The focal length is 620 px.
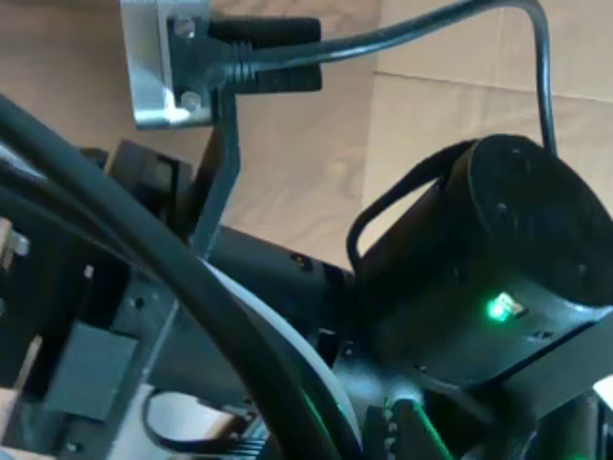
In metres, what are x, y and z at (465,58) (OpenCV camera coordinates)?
(0.219, -0.236, 0.832)

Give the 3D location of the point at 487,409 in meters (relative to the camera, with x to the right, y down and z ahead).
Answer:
(0.055, 0.054, 0.184)

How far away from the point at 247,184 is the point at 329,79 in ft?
0.694

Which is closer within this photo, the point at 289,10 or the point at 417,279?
the point at 417,279

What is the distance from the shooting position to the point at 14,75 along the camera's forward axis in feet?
1.041

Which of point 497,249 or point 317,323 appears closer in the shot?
point 497,249

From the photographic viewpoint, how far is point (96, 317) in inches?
6.24

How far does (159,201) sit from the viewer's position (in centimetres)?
18.6

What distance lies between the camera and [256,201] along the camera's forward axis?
60.5 cm

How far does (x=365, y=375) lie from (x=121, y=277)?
7.7 cm

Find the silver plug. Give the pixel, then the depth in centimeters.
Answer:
(165, 46), 16.2 centimeters

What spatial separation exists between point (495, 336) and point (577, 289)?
23mm

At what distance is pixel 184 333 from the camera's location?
180 mm

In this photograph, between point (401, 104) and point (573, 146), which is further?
point (401, 104)

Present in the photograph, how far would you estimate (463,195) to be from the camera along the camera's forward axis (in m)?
0.148

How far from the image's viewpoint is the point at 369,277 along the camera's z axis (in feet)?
0.590

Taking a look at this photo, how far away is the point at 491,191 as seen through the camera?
0.492ft

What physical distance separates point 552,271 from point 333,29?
23.79 inches
